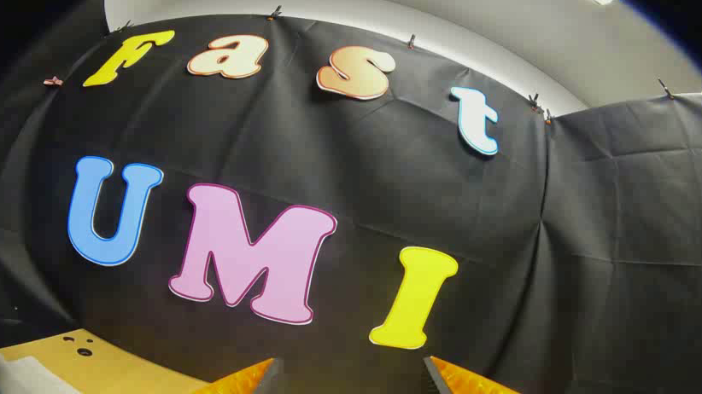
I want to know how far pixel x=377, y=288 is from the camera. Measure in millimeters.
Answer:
646 millimeters
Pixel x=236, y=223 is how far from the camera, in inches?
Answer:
24.3 inches
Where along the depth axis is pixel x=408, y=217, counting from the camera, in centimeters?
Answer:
69.4 centimeters
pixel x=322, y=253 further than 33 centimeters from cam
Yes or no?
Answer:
yes
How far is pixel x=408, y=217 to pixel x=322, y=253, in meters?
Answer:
0.244 meters
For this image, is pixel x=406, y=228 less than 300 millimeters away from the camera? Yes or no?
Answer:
no
